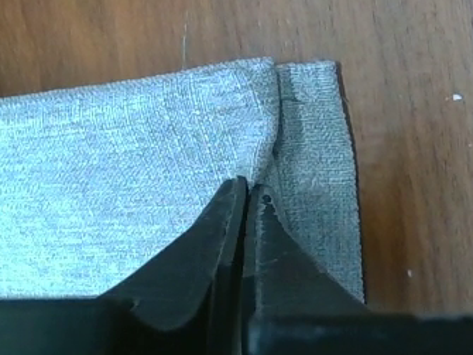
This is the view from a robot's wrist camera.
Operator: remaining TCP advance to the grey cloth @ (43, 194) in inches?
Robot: 0.5 in
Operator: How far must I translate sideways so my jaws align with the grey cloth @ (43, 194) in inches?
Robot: left: 2.6 in
